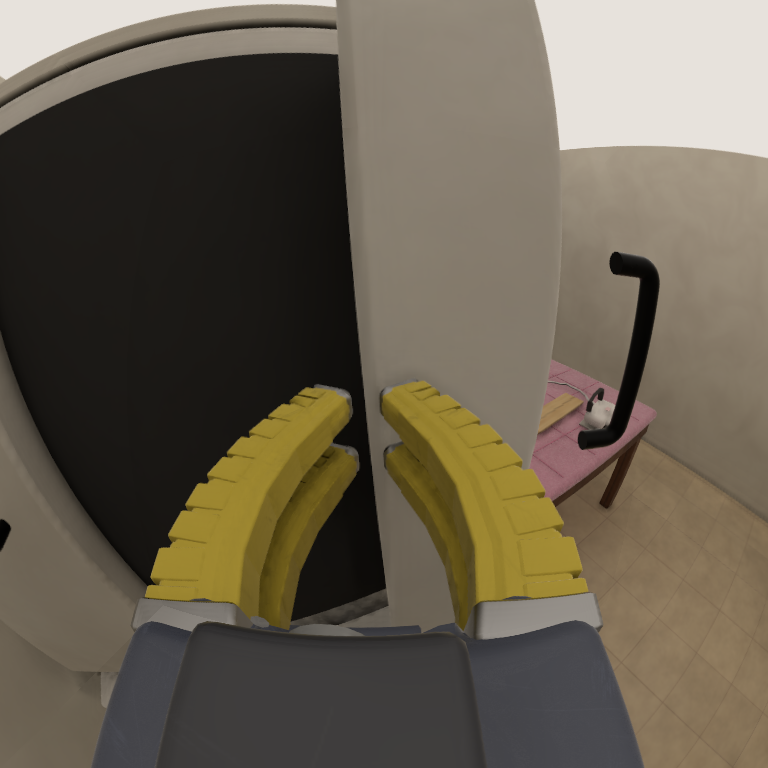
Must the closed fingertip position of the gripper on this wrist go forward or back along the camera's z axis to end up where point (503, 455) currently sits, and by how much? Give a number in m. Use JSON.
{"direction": "back", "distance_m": 0.057}

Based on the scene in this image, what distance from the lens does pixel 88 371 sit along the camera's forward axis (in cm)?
22.8

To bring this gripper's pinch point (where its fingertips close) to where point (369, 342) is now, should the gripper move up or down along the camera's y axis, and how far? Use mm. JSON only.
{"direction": "up", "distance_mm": 44}

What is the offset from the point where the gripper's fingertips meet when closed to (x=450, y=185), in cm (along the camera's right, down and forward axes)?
(4.0, -12.0, -0.5)

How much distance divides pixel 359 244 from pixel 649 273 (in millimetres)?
191

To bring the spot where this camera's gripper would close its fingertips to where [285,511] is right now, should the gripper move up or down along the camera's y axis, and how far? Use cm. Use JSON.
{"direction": "down", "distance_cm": 2.6}

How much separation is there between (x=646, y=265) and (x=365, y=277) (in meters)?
0.186

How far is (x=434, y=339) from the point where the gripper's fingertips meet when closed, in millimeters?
65

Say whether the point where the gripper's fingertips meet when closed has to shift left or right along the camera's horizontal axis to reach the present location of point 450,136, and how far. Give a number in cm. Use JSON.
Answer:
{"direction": "right", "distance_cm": 4.0}

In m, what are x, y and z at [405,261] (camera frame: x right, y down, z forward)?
(0.011, -0.062, 0.159)

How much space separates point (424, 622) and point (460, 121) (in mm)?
491

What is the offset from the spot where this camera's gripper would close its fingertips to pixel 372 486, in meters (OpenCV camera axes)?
(-0.009, 0.121, 0.295)

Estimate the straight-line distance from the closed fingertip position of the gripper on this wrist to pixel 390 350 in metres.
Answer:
0.054

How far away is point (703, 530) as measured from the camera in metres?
1.341

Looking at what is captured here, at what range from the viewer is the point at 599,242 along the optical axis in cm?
230.9

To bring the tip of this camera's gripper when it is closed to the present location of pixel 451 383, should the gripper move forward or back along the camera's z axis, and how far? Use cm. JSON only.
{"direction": "forward", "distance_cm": 4.4}

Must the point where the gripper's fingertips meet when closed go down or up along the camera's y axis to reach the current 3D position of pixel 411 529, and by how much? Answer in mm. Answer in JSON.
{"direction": "down", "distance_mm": 98}

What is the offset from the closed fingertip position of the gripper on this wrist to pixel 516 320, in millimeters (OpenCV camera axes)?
(81, -56, 25)

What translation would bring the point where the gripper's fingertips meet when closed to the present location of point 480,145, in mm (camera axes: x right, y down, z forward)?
(55, -140, -16)

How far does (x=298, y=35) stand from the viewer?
21.5cm
